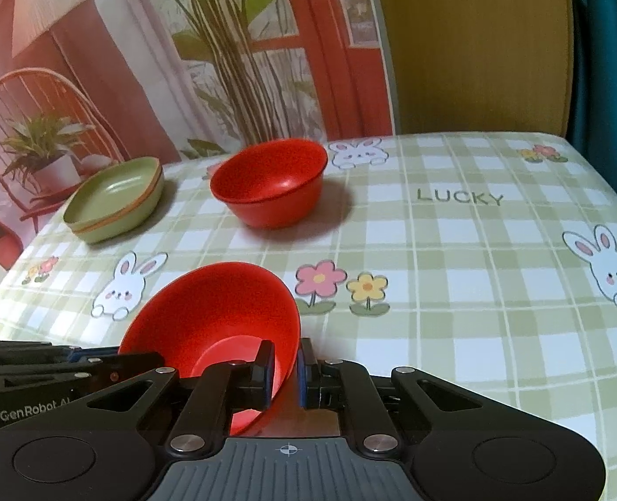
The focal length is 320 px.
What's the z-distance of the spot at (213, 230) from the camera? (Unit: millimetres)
348 mm
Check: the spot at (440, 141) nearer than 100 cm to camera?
yep
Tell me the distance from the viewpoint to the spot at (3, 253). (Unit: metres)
0.742 m
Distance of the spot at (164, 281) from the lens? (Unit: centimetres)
30.3 cm
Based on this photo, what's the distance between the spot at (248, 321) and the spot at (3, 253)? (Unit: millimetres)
1126 mm
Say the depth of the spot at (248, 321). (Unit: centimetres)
19.0 cm
